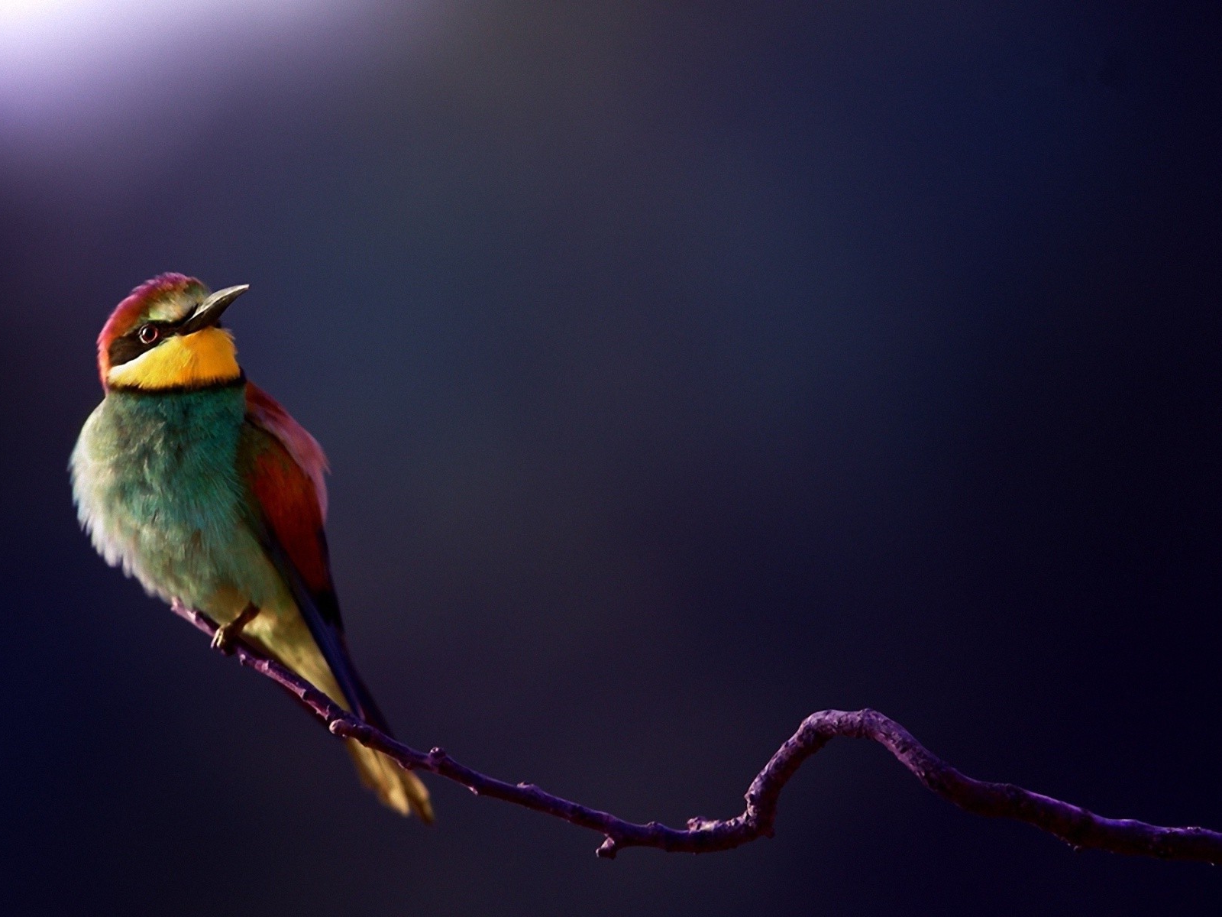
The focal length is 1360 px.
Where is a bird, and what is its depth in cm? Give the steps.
Position in the image: (219, 502)
Opposite edges: (114, 309), (404, 814)
Size in pixels = √((404 − 114)² + (814 − 309)²) = 582 px
Real size ≈ 21.0 cm
Distance = focal length × real size / size in pixels = 1360 × 21.0 / 582 = 49.1 cm
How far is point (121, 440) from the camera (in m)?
0.489
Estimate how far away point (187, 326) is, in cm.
46.1
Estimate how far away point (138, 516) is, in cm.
49.0
